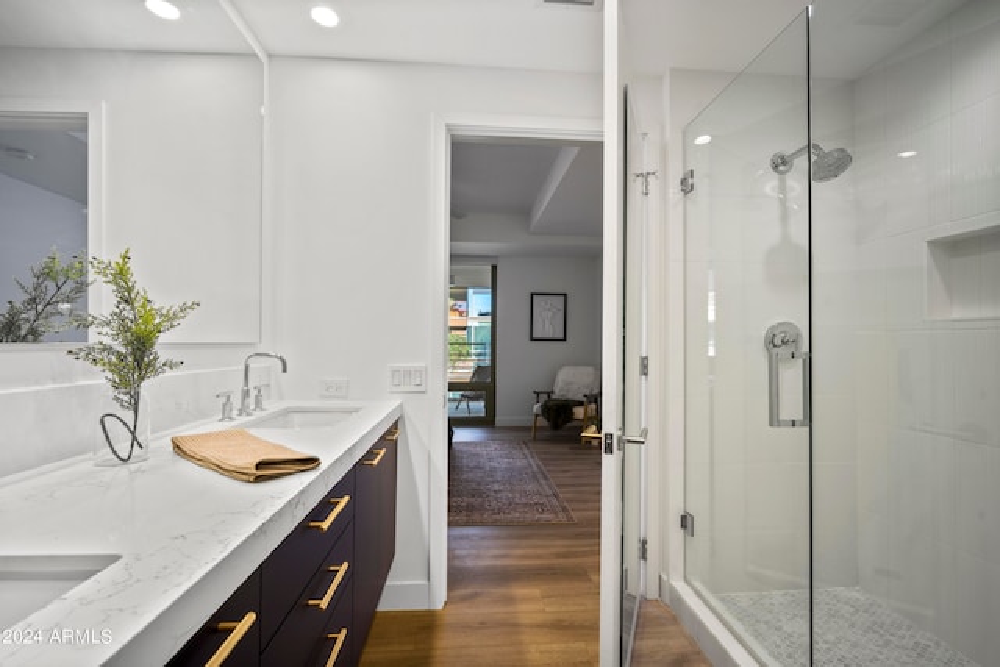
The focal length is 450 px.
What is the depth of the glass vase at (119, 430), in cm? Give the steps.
Edge pixels: (107, 386), (107, 465)
Actual size ≈ 18.9 cm
Size in pixels = 465 - 386 = 79 px
Distance from the camera = focal length × actual size / size in pixels = 450 × 18.9 / 79 = 107.7 cm
